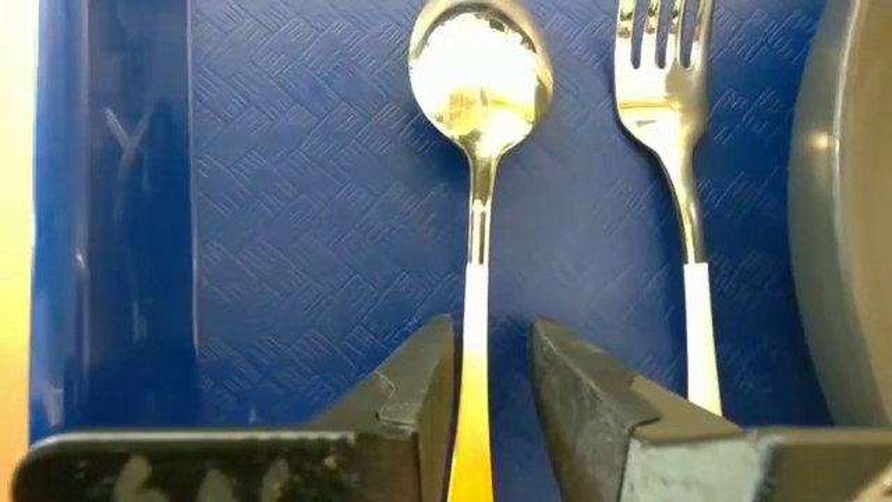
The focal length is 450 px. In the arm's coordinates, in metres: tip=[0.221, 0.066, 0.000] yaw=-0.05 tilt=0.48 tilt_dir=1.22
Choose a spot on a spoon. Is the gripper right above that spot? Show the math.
Spoon: pixel (478, 57)
Going straight down, the gripper lands at: (491, 333)
Gap right in the picture ≈ -0.005 m
Gap up in the picture ≈ 0.062 m
Picture right, in the arm's axes = (cos(yaw), sin(yaw)) = (cos(-0.05), sin(-0.05)) = (0.999, -0.050)
Picture up, in the arm's axes = (-sin(yaw), cos(yaw)) = (0.050, 0.999)
Move = gap right × picture right + gap up × picture up = -0.005 × (0.999, -0.050) + 0.062 × (0.050, 0.999) = (-0.002, 0.062) m
Goal = tip + move = (0.221, 0.066) + (-0.002, 0.062) = (0.219, 0.128) m
Distance to move = √((-0.002)² + 0.062²) = 0.062 m
Lined up (within 0.02 m)? 0.062 ≥ 0.02, so no
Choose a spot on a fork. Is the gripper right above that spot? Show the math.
Fork: pixel (661, 89)
Going straight down, the gripper lands at: (491, 333)
Gap right in the picture ≈ 0.042 m
Gap up in the picture ≈ 0.060 m
Picture right, in the arm's axes = (cos(yaw), sin(yaw)) = (cos(-0.05), sin(-0.05)) = (0.999, -0.050)
Picture up, in the arm's axes = (-sin(yaw), cos(yaw)) = (0.050, 0.999)
Move = gap right × picture right + gap up × picture up = 0.042 × (0.999, -0.050) + 0.060 × (0.050, 0.999) = (0.045, 0.058) m
Goal = tip + move = (0.221, 0.066) + (0.045, 0.058) = (0.266, 0.124) m
Distance to move = √(0.045² + 0.058²) = 0.073 m
Lined up (within 0.02 m)? 0.073 ≥ 0.02, so no
